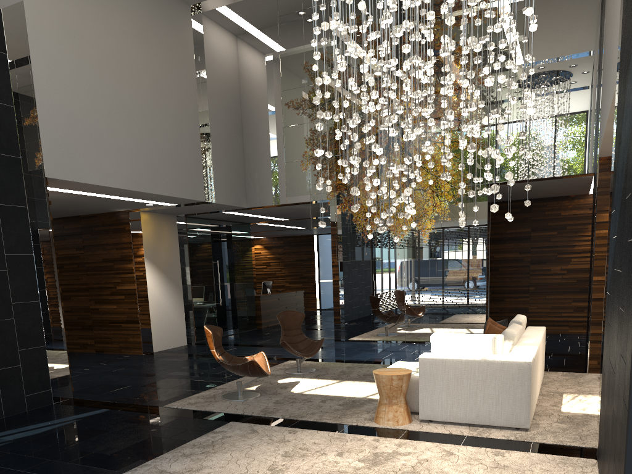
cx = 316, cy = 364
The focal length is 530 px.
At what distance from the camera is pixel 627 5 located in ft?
10.4

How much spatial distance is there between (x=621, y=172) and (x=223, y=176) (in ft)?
26.1

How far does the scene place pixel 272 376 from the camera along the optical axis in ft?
25.8

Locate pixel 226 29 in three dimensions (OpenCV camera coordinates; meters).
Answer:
(-1.63, -6.14, 9.75)

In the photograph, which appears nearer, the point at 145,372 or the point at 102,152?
the point at 102,152

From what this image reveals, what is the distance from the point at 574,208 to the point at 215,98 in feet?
23.9

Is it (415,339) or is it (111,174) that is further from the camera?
(415,339)

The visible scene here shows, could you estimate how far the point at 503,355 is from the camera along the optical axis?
196 inches

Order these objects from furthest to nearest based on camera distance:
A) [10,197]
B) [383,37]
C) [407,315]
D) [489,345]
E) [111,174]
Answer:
[407,315] → [383,37] → [111,174] → [10,197] → [489,345]

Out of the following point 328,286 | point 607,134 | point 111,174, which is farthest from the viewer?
point 328,286

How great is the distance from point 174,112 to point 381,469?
7195 mm

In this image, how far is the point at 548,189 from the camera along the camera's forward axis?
9.70 m

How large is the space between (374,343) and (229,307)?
4.77m

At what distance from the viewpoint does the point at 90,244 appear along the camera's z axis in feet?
35.0

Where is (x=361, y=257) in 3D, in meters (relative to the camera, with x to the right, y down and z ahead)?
(0.75, -1.77, 8.80)

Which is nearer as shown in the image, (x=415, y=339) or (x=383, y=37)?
(x=383, y=37)

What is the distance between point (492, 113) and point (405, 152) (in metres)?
5.95

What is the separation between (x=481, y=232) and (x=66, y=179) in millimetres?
6248

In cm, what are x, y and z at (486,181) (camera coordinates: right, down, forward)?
(276, -298, 862)

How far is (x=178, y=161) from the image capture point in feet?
28.6

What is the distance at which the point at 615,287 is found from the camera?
125 inches

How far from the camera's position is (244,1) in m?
8.78

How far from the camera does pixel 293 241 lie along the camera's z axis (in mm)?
19970
